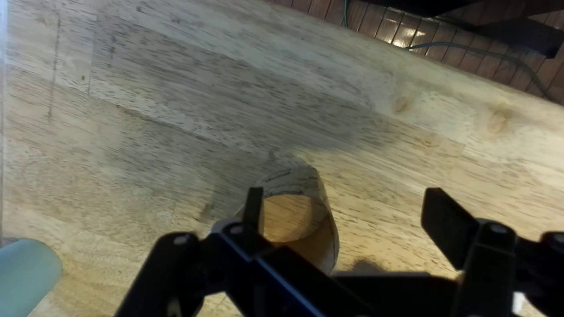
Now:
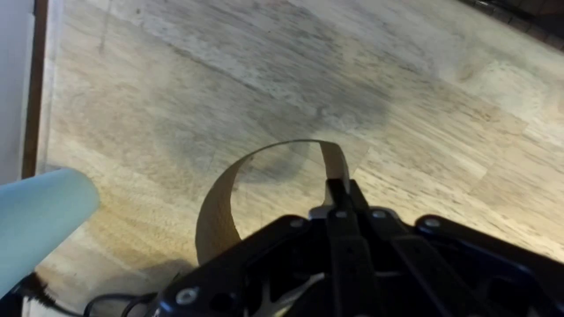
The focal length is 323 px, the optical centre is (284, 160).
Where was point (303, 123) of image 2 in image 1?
[258, 167]
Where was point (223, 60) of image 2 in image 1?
[172, 116]
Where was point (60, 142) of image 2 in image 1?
[15, 213]
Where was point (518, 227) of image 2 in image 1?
hidden
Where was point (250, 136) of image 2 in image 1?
[207, 185]
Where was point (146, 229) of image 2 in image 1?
[114, 291]
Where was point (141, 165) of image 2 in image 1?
[102, 227]
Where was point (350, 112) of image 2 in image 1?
[300, 151]
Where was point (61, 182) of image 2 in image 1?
[17, 255]
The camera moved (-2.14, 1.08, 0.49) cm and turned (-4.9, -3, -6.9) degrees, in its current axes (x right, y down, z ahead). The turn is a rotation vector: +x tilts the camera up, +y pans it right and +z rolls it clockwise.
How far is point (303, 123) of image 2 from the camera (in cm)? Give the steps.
Same point in image 1: (258, 167)
Lens distortion: small
Without the rotation = (258, 167) rotated by (4.9, 3, 6.9) degrees = (276, 137)
Disparity in x = 276 − 303 = -27 px
Pixels from centre = 276 − 284 = -8 px
Depth = (focal length × move right − pixels from centre × move ahead) ÷ disparity = (323 × (-2.14) − (-8) × 0.49) ÷ (-27) = (-691.22 − (-3.92)) ÷ (-27) = -687.3 ÷ (-27) = 25.5 cm
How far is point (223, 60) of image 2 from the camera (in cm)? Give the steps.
Same point in image 1: (172, 116)
Lens distortion: small
Without the rotation = (172, 116) rotated by (4.9, 3, 6.9) degrees = (197, 76)
Disparity in x = 197 − 223 = -26 px
Pixels from centre = 197 − 284 = -87 px
Depth = (focal length × move right − pixels from centre × move ahead) ÷ disparity = (323 × (-2.14) − (-87) × 0.49) ÷ (-26) = (-691.22 − (-42.63)) ÷ (-26) = -648.59 ÷ (-26) = 24.9 cm
